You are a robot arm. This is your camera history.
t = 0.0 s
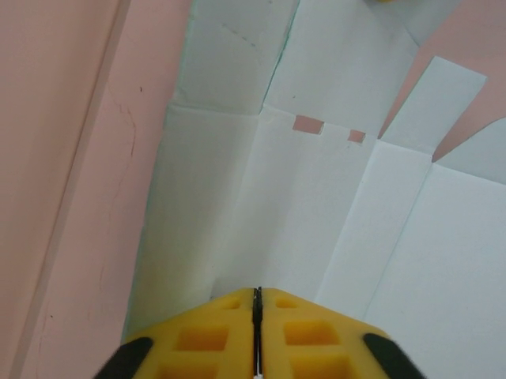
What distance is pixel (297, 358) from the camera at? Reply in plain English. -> Roughly 5.8 cm.
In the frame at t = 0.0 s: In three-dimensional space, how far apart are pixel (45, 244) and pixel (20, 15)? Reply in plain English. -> That's roughly 24.8 cm.
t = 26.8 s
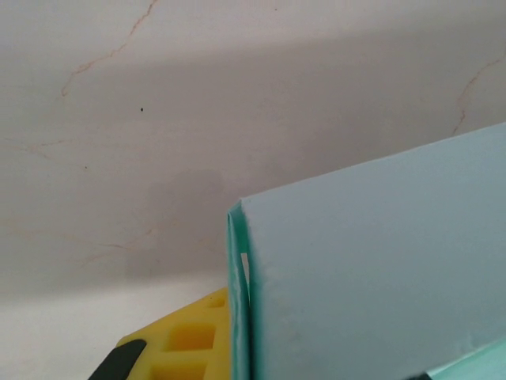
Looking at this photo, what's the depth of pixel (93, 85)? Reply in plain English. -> Estimated at 12.6 cm.
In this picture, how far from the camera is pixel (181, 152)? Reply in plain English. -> The camera is 13.3 cm from pixel (181, 152).
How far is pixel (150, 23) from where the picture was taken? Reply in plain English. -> Pixel (150, 23) sits about 13.1 cm away.
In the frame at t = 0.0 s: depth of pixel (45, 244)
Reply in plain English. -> 36.5 cm.
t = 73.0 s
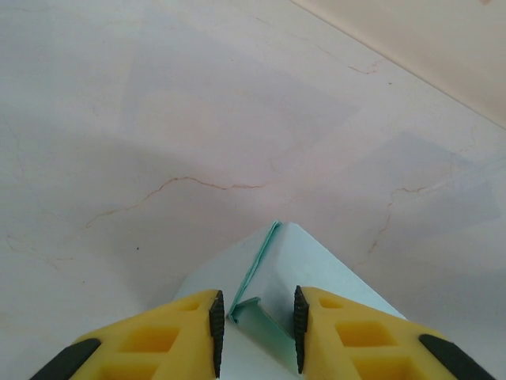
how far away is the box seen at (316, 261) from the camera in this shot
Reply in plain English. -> Its depth is about 11.0 cm.
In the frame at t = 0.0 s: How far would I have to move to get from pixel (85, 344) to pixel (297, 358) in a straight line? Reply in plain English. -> 34.2 cm
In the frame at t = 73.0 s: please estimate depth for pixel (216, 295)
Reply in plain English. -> Estimated at 8.6 cm.
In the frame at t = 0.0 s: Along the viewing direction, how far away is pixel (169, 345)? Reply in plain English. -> 6.1 cm or so.
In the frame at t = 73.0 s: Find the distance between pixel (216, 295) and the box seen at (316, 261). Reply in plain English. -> roughly 4.1 cm
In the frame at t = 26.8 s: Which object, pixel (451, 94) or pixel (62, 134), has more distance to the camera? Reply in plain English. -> Pixel (451, 94) is further away.
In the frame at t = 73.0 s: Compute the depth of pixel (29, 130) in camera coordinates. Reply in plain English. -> Approximately 18.2 cm.
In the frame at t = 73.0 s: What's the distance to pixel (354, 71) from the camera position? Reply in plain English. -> Depth: 39.8 cm.
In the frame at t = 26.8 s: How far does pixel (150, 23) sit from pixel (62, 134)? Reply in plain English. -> That's roughly 5.9 cm.
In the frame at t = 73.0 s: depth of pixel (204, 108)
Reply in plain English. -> Maybe 25.3 cm.
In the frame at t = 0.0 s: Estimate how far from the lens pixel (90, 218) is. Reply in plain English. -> 34.5 cm from the camera.
